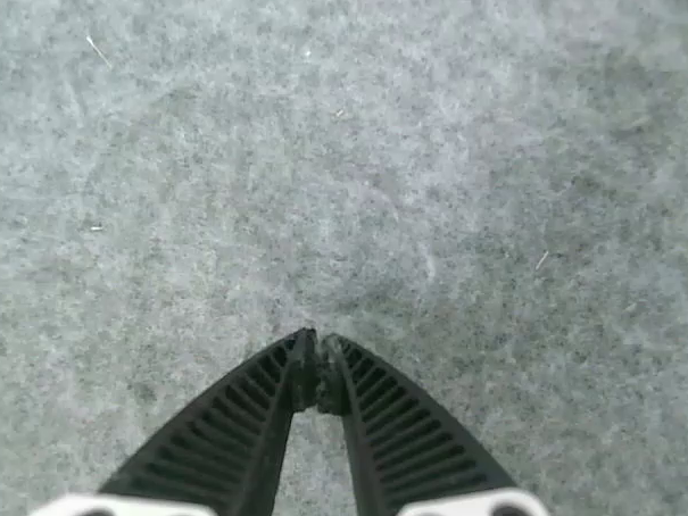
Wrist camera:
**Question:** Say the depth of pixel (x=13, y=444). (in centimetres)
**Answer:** The depth is 14.1 centimetres.

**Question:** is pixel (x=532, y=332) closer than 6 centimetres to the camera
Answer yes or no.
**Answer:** no

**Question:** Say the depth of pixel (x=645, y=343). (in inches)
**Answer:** Close to 5.1 inches.

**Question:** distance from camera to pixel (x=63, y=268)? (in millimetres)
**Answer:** Looks like 146 millimetres.

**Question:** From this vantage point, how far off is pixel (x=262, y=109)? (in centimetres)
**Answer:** Depth: 14.8 centimetres.

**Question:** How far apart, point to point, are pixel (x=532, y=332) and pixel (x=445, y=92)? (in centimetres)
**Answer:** About 7.0 centimetres.

